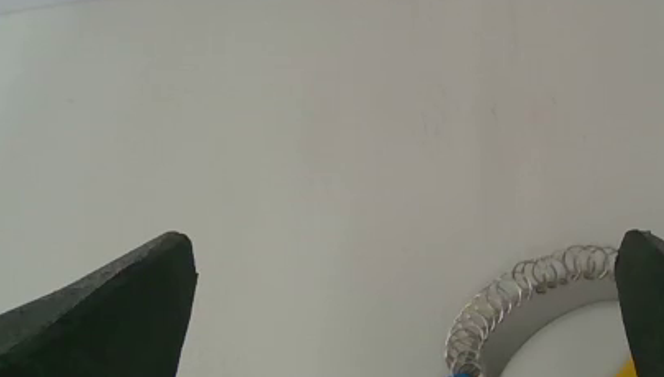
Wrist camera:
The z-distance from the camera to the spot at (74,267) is 566 millimeters.
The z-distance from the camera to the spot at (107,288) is 114 millimeters.
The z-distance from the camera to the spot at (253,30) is 712 millimeters.
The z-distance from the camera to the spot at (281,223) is 539 millimeters.
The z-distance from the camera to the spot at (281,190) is 561 millimeters.
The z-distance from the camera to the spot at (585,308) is 426 millimeters.
